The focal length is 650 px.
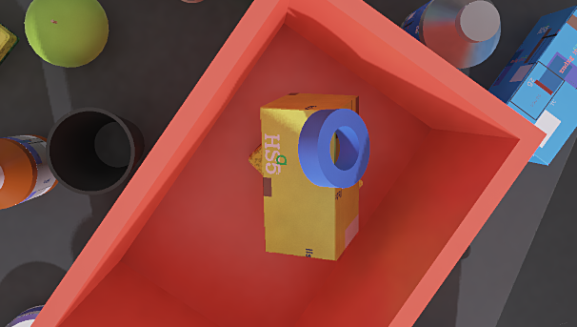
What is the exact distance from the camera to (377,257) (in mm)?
533

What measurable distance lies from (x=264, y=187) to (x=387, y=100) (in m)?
0.171

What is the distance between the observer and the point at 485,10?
1.579 ft

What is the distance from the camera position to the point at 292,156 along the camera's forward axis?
20.11 inches

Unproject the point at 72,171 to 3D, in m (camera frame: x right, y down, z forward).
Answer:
(-0.181, 0.006, 0.550)

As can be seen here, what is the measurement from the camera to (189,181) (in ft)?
2.052

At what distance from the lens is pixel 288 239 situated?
532 mm

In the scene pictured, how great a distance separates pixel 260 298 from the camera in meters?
0.638

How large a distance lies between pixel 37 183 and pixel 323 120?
26.2cm

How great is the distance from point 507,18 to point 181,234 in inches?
14.81

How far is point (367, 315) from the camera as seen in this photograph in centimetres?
47.1

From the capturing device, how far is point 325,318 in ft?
1.838

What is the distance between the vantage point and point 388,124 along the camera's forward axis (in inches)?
24.74

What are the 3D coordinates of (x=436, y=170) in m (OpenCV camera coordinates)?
(0.121, 0.005, 0.535)

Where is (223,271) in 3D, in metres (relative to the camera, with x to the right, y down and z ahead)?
(-0.063, 0.104, 0.634)
